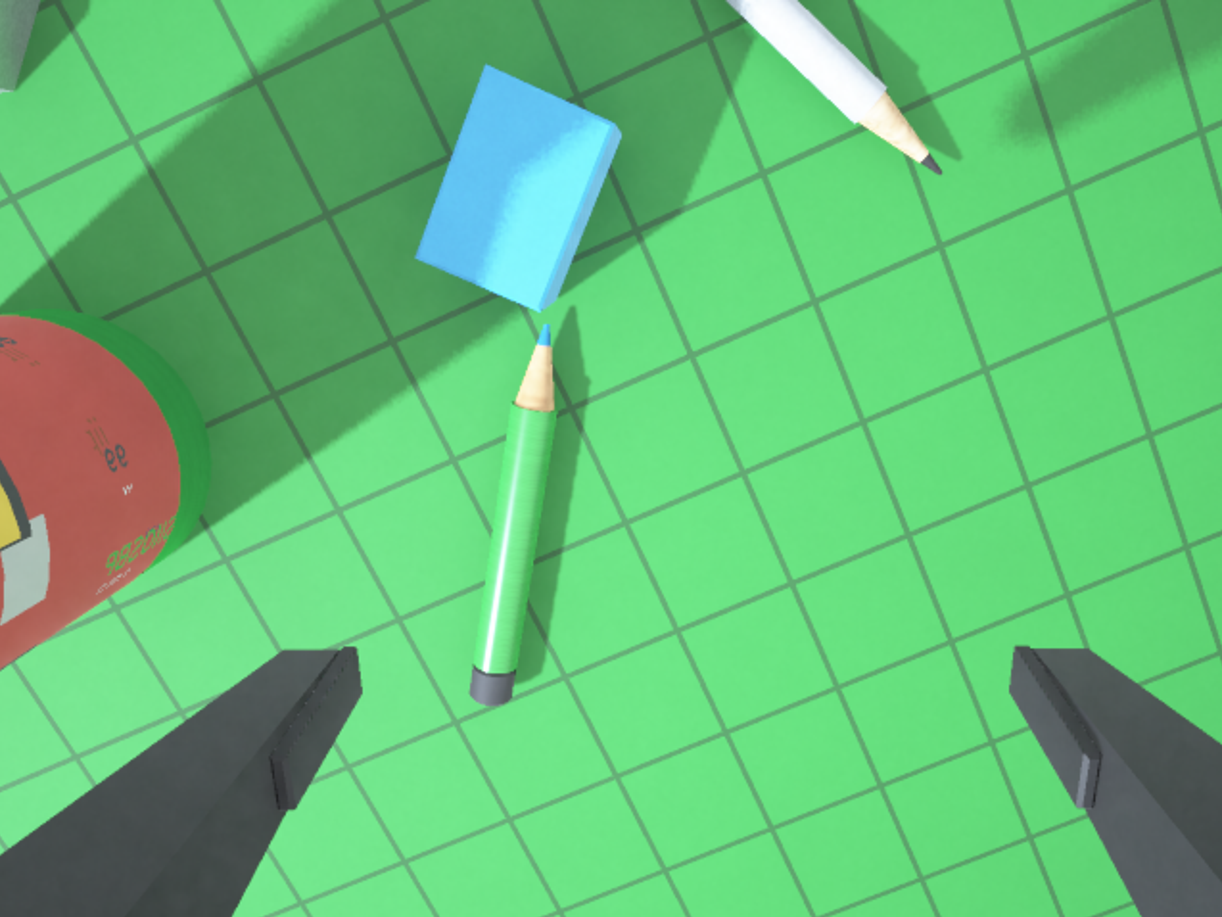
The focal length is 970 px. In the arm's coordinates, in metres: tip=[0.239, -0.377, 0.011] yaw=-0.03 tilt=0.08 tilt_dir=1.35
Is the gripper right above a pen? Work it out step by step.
Pen: at (515, 530)
Where the gripper would land: (678, 461)
Offset right in the picture ~ -0.037 m
Offset up in the picture ~ -0.013 m
Picture right, in the arm's axes = (cos(yaw), sin(yaw)) = (cos(-0.03), sin(-0.03)) = (1.000, -0.030)
Picture up, in the arm's axes = (-sin(yaw), cos(yaw)) = (0.030, 1.000)
Move = offset right * picture right + offset up * picture up = -0.037 * (1.000, -0.030) + (-0.013) * (0.030, 1.000) = (-0.037, -0.012) m
Goal = tip + move = (0.239, -0.377) + (-0.037, -0.012) = (0.202, -0.389) m
Length of the move = sqrt((-0.037)**2 + (-0.012)**2) = 0.039 m
Lined up (within 0.02 m)? 0.039 >= 0.02, so no
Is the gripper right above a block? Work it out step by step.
Block: at (518, 190)
Where the gripper would land: (678, 461)
Offset right in the picture ~ -0.030 m
Offset up in the picture ~ 0.060 m
Picture right, in the arm's axes = (cos(yaw), sin(yaw)) = (cos(-0.03), sin(-0.03)) = (1.000, -0.030)
Picture up, in the arm's axes = (-sin(yaw), cos(yaw)) = (0.030, 1.000)
Move = offset right * picture right + offset up * picture up = -0.030 * (1.000, -0.030) + 0.060 * (0.030, 1.000) = (-0.028, 0.061) m
Goal = tip + move = (0.239, -0.377) + (-0.028, 0.061) = (0.211, -0.316) m
Length of the move = sqrt((-0.028)**2 + 0.061**2) = 0.067 m
Lined up (within 0.02 m)? 0.067 >= 0.02, so no
